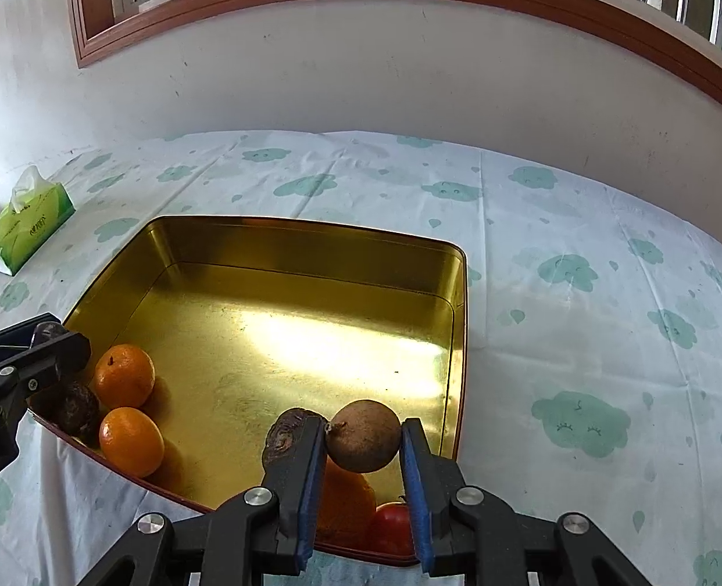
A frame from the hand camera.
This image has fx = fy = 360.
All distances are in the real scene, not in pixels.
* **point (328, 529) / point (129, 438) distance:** 113 mm.
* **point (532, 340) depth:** 224 mm.
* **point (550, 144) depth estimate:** 501 mm.
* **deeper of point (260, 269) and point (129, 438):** Point (260, 269).
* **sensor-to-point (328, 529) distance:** 108 mm.
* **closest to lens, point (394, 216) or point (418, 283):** Point (418, 283).
